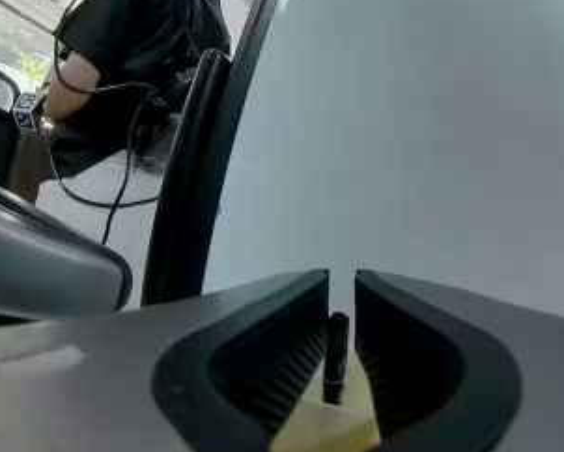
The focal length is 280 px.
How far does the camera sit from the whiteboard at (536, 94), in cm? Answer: 11.8
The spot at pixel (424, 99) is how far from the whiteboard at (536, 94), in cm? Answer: 7.7
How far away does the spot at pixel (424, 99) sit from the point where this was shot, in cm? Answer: 14.6
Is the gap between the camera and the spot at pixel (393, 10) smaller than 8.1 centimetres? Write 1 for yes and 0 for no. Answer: 0
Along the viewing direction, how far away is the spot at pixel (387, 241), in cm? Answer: 16.0
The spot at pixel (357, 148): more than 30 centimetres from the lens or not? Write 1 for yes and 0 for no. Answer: 0
